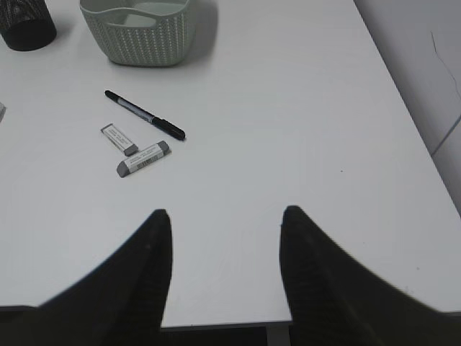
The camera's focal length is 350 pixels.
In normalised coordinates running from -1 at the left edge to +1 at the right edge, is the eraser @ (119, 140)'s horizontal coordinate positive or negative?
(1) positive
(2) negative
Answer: (2)
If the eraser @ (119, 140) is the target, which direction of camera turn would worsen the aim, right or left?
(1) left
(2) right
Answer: (2)
